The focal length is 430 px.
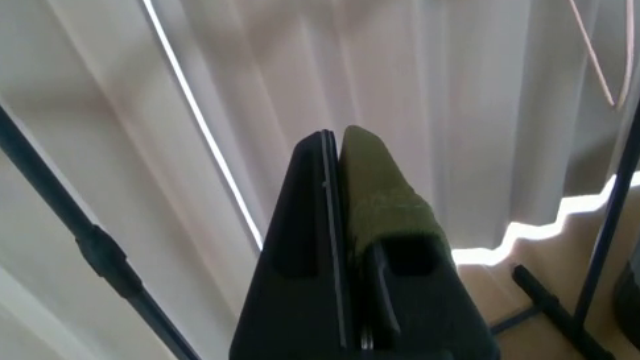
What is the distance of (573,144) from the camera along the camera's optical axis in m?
1.053

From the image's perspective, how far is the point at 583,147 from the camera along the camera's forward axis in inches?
43.88

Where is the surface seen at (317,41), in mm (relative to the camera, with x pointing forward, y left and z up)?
(644, 6, 209)

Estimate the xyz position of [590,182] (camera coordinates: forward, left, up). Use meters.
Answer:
(1.227, -0.747, -0.006)

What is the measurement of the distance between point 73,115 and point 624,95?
1136 millimetres

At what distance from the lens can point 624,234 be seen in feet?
3.802

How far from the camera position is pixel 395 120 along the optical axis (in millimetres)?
803

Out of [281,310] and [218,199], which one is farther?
[218,199]

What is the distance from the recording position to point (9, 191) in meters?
0.633

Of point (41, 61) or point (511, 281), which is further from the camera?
point (511, 281)

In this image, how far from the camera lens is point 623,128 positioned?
111.7cm

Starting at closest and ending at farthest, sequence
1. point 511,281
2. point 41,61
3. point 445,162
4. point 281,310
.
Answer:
point 281,310, point 41,61, point 445,162, point 511,281

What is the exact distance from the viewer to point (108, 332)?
2.892 ft

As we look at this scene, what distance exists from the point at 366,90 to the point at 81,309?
2.190 ft

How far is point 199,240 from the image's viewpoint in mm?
854

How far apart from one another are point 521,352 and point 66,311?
0.981 meters

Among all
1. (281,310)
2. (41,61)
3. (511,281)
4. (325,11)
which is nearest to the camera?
(281,310)

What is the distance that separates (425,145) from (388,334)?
80.1 cm

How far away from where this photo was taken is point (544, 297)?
43.09 inches

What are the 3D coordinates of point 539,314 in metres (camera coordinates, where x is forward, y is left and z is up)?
(1.087, -0.531, -0.327)

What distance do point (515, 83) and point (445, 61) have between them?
16.8cm

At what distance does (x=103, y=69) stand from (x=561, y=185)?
108.1cm

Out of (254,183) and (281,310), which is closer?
(281,310)
